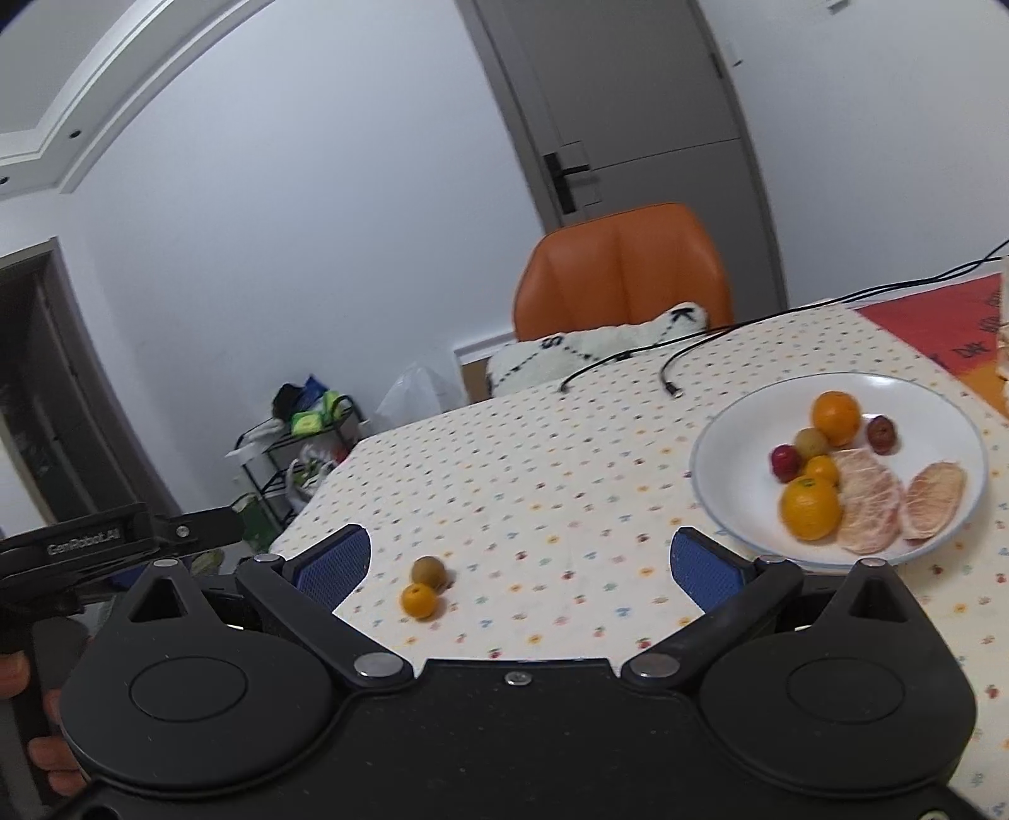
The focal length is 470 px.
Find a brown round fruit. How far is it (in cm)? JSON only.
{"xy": [429, 571], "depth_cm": 32.2}
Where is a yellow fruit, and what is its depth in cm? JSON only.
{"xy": [811, 505], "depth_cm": 22.4}
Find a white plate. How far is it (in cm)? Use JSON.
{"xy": [737, 488], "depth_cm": 29.2}
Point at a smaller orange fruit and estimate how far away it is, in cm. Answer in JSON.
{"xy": [418, 599], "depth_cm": 29.8}
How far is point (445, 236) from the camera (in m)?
1.695
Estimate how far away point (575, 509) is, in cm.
36.2
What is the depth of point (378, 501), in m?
0.486
